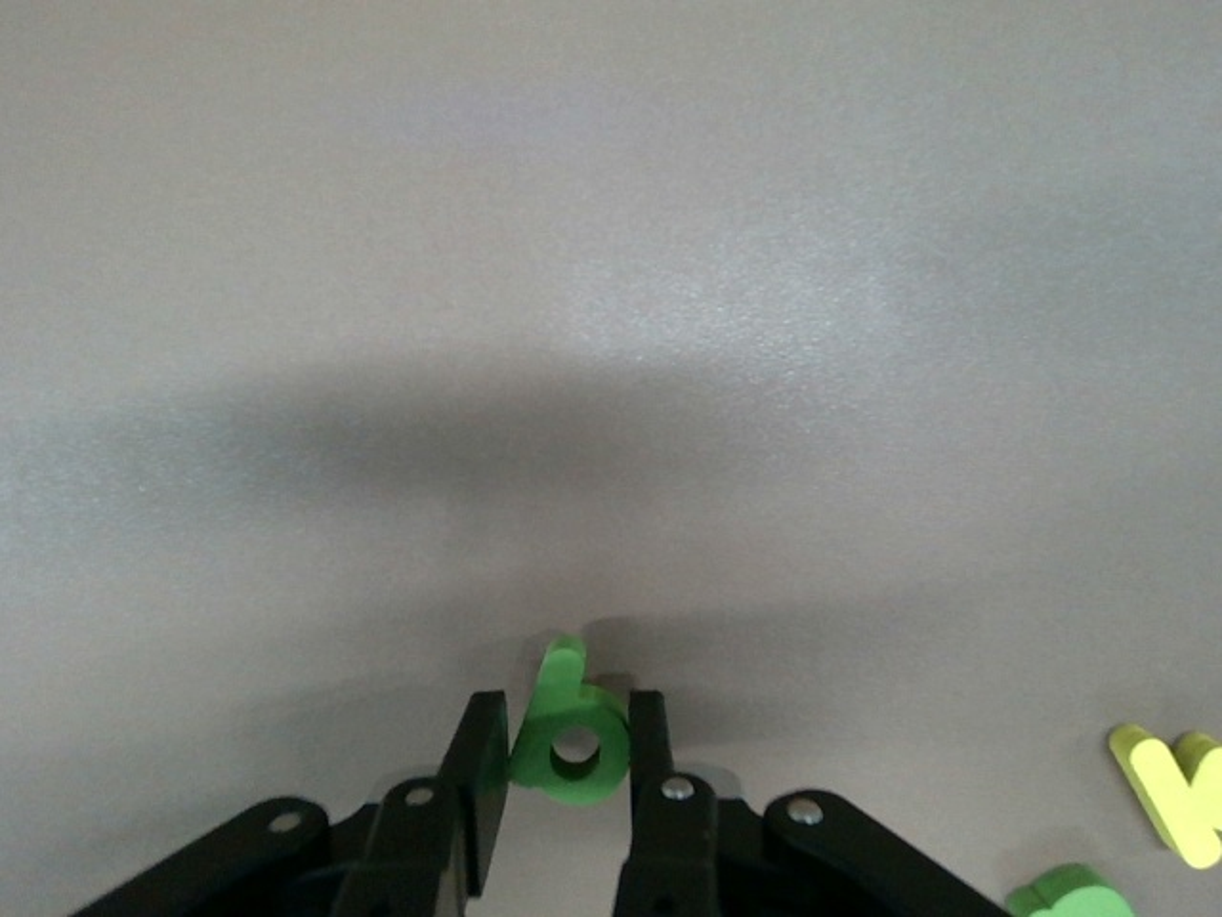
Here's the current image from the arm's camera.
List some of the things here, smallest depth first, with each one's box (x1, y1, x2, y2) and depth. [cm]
green toy piece: [510, 636, 630, 804], 15.1 cm
yellow toy letter: [1109, 724, 1222, 869], 16.2 cm

